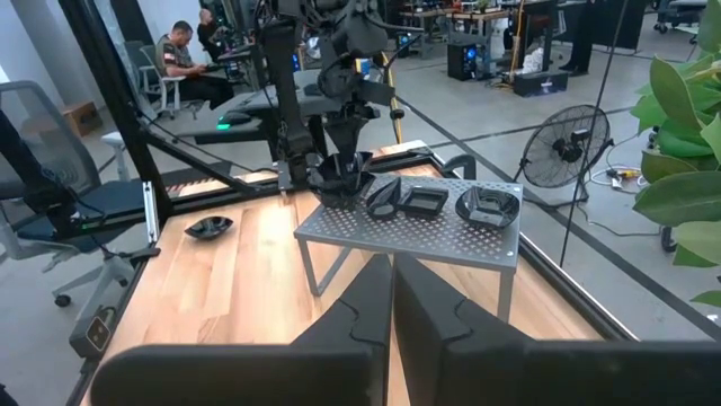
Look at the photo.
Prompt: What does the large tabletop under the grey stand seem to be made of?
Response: It seems to be made of light-coloured wood.

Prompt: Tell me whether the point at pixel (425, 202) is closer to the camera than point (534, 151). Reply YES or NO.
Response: YES

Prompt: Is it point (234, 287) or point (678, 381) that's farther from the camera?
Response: point (234, 287)

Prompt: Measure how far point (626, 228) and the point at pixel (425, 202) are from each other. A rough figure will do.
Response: 196 cm

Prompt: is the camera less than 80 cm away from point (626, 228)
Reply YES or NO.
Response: NO

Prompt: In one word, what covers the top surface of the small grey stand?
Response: Holes

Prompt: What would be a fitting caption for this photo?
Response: A robot workstation holds black dishes on a small raised stand in a busy workspace.

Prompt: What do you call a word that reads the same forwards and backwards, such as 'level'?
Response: It is called a palindrome.

